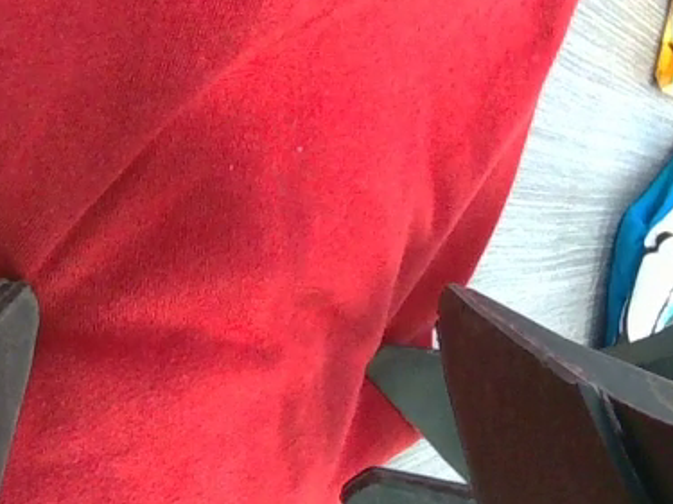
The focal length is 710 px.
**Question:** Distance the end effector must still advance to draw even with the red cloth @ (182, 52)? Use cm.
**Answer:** 3.3 centimetres or so.

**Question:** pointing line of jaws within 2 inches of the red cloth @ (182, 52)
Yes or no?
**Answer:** Yes

